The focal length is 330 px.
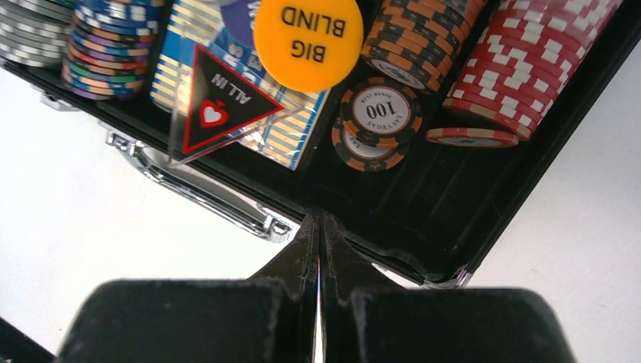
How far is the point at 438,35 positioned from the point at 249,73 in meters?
0.089

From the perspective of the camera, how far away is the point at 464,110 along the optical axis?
13.6cm

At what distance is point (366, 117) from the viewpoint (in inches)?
6.11

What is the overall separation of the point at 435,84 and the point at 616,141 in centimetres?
10.6

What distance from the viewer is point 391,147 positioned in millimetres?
157

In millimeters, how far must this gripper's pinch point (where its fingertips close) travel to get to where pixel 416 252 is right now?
55

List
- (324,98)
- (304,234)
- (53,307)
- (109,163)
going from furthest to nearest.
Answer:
(53,307) > (109,163) > (324,98) > (304,234)

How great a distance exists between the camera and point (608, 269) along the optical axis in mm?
178

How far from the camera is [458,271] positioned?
0.160 m

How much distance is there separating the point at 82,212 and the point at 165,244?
7.2cm

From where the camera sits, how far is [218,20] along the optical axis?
0.160 meters

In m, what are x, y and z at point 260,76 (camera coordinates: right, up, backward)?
(-0.031, 0.052, -0.159)

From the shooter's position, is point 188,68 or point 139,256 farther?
point 139,256

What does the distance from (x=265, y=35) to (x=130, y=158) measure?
124 mm

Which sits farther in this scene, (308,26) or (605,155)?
(605,155)

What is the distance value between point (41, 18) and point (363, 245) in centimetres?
20.2

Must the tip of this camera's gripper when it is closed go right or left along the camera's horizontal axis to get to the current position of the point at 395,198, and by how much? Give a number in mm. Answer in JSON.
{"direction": "right", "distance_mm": 39}

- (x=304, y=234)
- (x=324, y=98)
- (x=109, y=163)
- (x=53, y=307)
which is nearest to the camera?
(x=304, y=234)

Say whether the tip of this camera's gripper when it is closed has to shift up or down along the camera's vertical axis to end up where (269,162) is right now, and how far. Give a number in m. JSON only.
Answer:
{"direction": "up", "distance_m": 0.027}

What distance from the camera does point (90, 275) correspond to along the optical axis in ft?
0.846

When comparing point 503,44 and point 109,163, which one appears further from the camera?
point 109,163

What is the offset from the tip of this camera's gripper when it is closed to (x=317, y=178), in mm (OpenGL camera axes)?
(-1, 19, -25)

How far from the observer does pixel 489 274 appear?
192 millimetres

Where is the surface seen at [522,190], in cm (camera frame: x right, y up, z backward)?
(8.9, -0.4, -14.5)

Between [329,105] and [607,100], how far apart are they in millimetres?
138

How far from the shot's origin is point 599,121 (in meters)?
0.162

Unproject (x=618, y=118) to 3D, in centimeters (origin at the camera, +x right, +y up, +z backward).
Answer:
(14.7, 3.1, -16.0)
